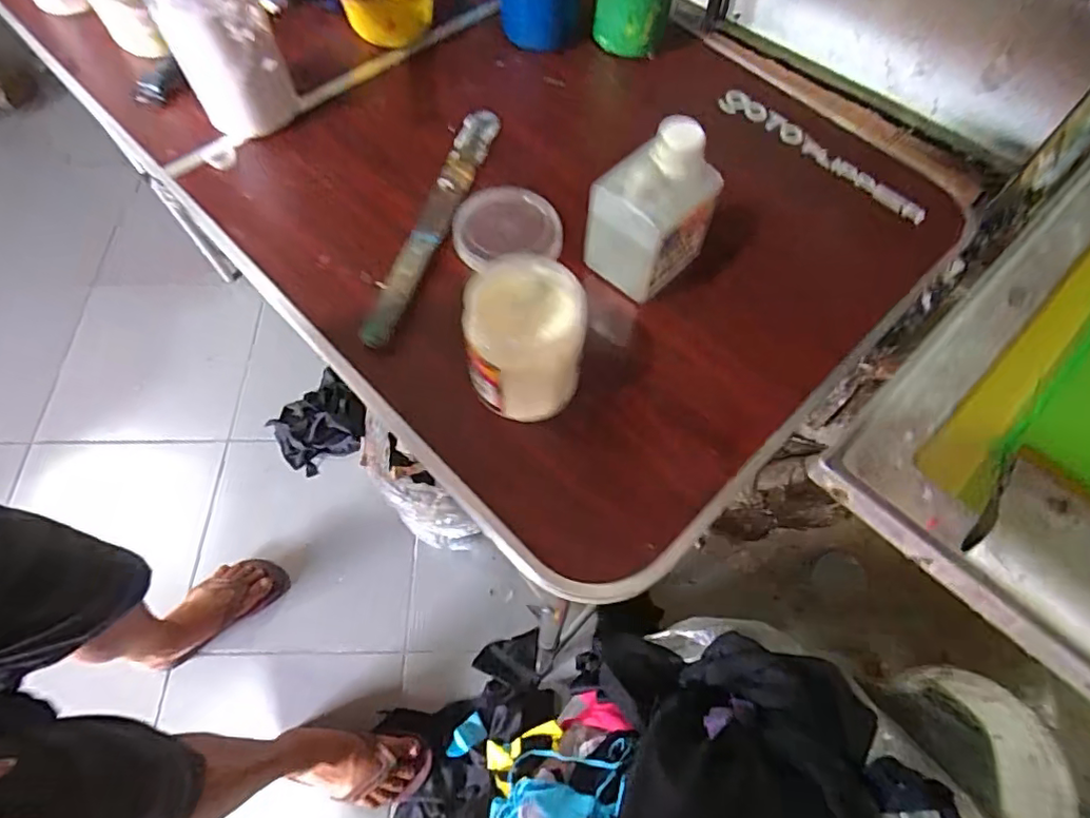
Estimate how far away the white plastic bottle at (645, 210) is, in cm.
49.9
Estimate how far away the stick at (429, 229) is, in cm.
56.2
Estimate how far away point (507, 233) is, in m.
0.546
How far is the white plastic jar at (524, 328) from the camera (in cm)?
44.7
